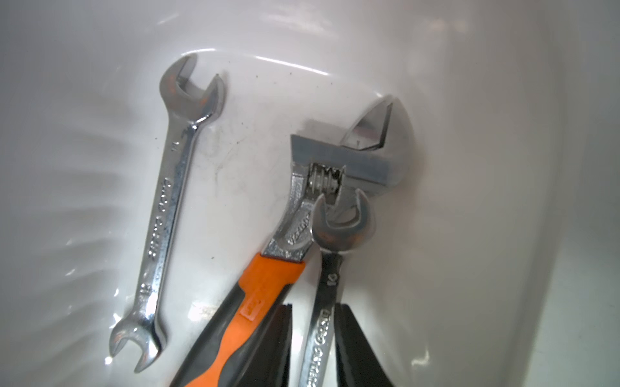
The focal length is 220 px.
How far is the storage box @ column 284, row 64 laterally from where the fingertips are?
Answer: 0.5 inches left.
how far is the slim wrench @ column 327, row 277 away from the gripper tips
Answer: 0.7 inches.
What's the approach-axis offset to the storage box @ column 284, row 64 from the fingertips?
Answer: 2.3 inches.
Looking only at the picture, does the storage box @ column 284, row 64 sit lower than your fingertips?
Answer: No.
